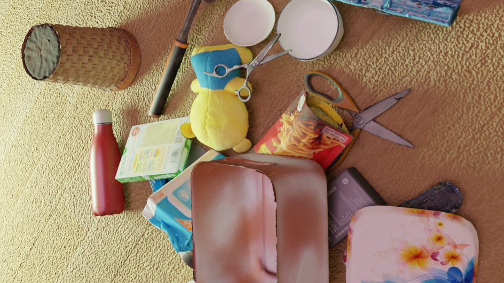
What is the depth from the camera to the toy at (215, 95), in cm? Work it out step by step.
Opposite edges: (219, 44), (218, 151)
Actual size parallel to the image plane ≈ 20.8 cm
Apparent size = sqrt((219 - 218)^2 + (151 - 44)^2) = 107 px
Focal length ≈ 490 px
Depth = focal length * actual size / apparent size = 490 * 20.8 / 107 = 95.3 cm
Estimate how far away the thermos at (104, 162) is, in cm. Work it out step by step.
Opposite edges: (101, 109), (108, 215)
Actual size parallel to the image plane ≈ 24.2 cm
Apparent size = sqrt((108 - 101)^2 + (215 - 109)^2) = 106 px
Depth = focal length * actual size / apparent size = 490 * 24.2 / 106 = 111.9 cm
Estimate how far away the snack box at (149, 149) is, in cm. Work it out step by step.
Opposite edges: (123, 150), (189, 150)
Actual size parallel to the image plane ≈ 13.8 cm
Apparent size = 189 - 123 = 66 px
Depth = focal length * actual size / apparent size = 490 * 13.8 / 66 = 102.5 cm
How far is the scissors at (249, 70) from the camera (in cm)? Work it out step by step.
Opposite edges: (207, 74), (280, 34)
Actual size parallel to the image plane ≈ 15.0 cm
Apparent size = sqrt((280 - 207)^2 + (74 - 34)^2) = 83 px
Depth = focal length * actual size / apparent size = 490 * 15.0 / 83 = 88.6 cm
